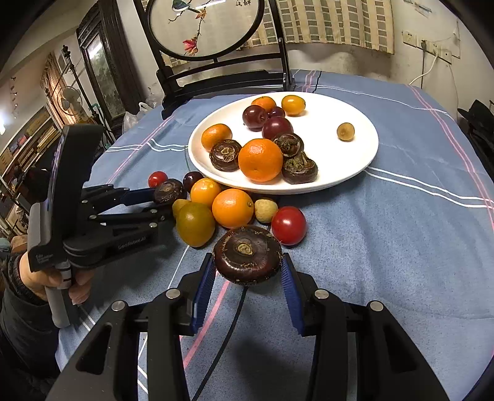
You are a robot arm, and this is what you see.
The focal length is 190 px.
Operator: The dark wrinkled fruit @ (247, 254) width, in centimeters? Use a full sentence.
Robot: To fit around the dark wrinkled fruit @ (247, 254), the fingers should spread 4.1 cm.
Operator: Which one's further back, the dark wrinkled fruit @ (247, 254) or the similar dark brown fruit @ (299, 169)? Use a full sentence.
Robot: From the camera's viewpoint, the farther of the dark wrinkled fruit @ (247, 254) and the similar dark brown fruit @ (299, 169) is the similar dark brown fruit.
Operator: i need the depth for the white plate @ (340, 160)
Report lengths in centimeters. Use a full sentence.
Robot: The estimated depth of the white plate @ (340, 160) from the camera is 20.3 cm.
